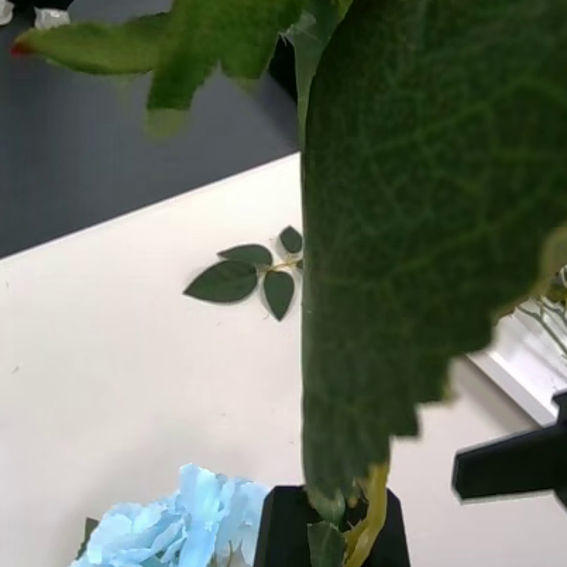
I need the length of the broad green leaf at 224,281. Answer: ~6.4cm
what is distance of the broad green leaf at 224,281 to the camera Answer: ~55.1cm
